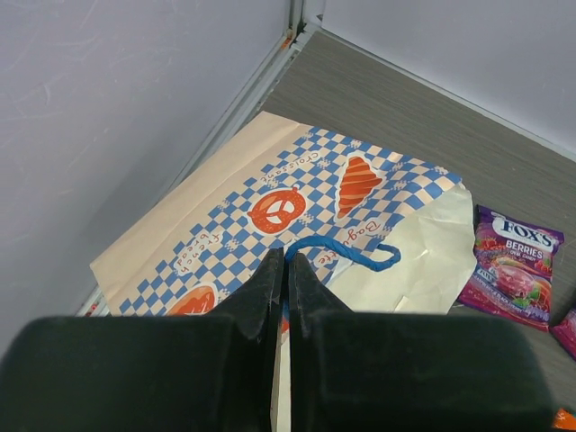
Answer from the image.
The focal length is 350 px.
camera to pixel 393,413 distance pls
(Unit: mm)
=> Its depth is about 29 millimetres.
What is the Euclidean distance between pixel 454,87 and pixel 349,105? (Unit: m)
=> That's roughly 0.197 metres.
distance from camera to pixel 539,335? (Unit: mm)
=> About 508 millimetres.
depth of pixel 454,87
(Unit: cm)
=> 62.6 centimetres or so.
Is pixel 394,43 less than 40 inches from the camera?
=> yes
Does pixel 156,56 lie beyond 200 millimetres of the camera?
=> yes
